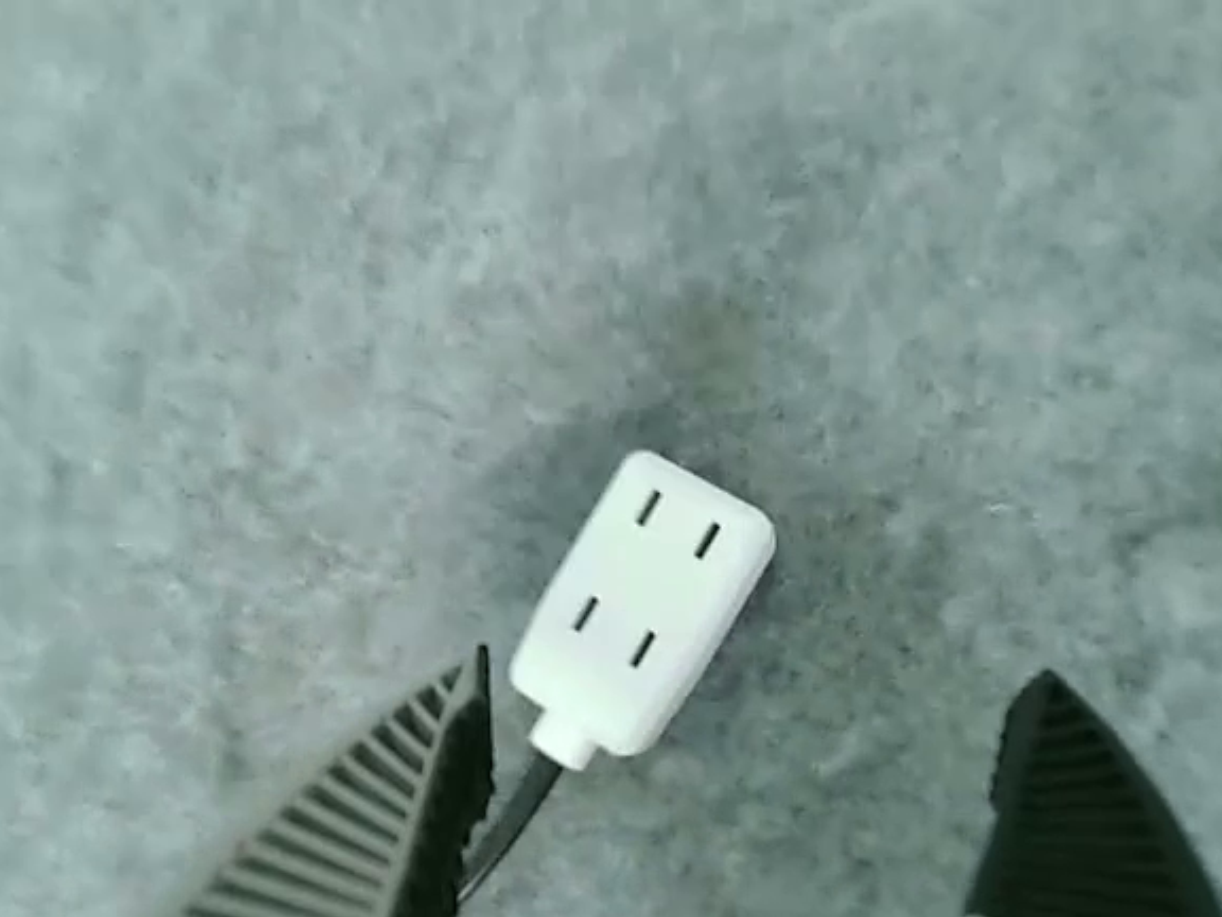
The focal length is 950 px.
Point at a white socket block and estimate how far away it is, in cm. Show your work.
Pixel: (641, 603)
Endpoints: (569, 725), (711, 484)
Apparent size = sqrt((711 - 569)^2 + (725 - 484)^2) = 280 px
Actual size ≈ 5.0 cm
Distance = focal length * actual size / apparent size = 950 * 5.0 / 280 = 17.0 cm
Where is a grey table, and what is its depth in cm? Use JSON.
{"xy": [168, 255], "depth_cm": 23.3}
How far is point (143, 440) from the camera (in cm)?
22.3
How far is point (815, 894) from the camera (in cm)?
17.0
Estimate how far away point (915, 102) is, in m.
0.193
